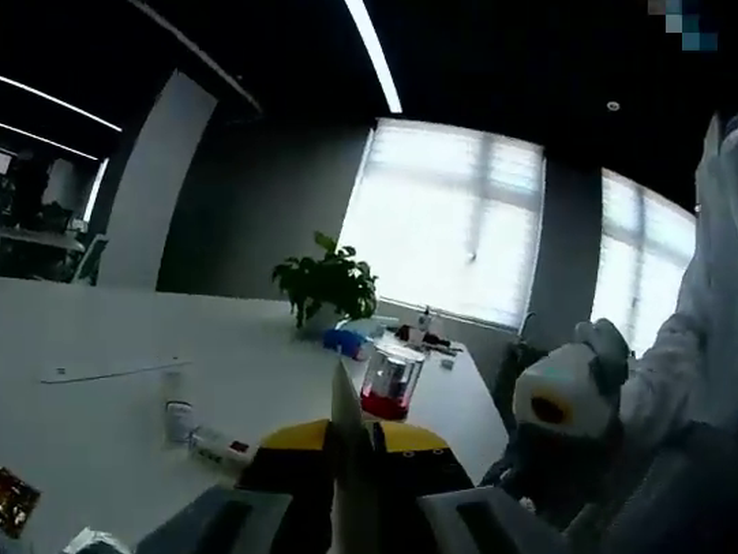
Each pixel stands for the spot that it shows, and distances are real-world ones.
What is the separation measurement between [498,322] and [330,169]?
215.8cm

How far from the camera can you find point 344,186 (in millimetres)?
2717

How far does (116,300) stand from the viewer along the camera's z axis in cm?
58.3

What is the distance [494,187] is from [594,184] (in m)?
1.113

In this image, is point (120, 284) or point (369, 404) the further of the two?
point (120, 284)

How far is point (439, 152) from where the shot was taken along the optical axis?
258.1 centimetres

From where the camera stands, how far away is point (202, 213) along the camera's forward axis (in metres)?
3.165

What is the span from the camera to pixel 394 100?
2.180 m

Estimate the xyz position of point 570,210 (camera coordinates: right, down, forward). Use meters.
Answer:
(1.885, -0.635, 2.153)

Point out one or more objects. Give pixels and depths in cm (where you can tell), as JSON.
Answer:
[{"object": "potted plant", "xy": [325, 284], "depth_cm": 97.0}, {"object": "small white jar", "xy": [178, 418], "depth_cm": 22.9}, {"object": "clear-capped red container", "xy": [392, 380]}, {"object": "gold wrapper", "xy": [2, 496]}]

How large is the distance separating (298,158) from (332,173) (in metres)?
0.487

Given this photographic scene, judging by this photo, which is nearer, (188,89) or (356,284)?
(356,284)

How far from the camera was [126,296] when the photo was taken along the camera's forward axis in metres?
0.662

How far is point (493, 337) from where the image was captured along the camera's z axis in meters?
2.193

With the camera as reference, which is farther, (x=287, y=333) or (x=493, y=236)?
(x=493, y=236)

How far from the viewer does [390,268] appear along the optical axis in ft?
8.442

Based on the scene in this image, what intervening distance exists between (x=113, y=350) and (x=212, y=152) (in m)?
3.876

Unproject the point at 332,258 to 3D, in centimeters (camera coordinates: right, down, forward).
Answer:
(-13.3, -6.7, 103.3)
